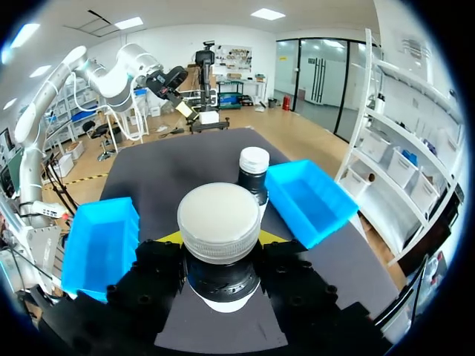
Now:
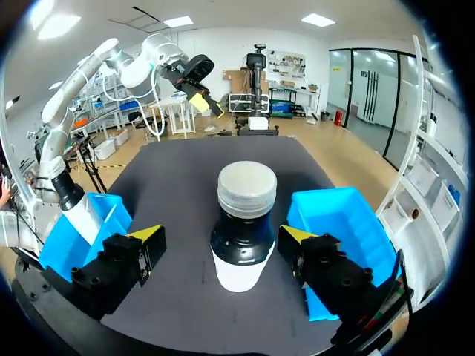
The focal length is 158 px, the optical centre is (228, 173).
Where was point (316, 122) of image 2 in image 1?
[264, 109]
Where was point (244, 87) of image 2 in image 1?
[193, 84]
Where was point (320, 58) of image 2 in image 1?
[267, 49]
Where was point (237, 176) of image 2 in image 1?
[251, 157]
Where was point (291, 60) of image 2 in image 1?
[237, 53]
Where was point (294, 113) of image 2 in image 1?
[242, 103]
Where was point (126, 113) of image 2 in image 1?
[78, 124]
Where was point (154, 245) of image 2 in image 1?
on the gripper
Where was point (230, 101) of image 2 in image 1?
hidden
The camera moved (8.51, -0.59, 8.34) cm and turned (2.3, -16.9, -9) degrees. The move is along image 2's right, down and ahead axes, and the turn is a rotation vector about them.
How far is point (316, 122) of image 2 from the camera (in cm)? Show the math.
Match in image 1: (264, 109)
Lens distortion: too large to triangulate
Depth by eye ≈ 340.4 cm
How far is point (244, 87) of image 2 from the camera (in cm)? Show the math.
Match in image 1: (193, 84)
Lens distortion: too large to triangulate
Depth by eye ≈ 351.8 cm
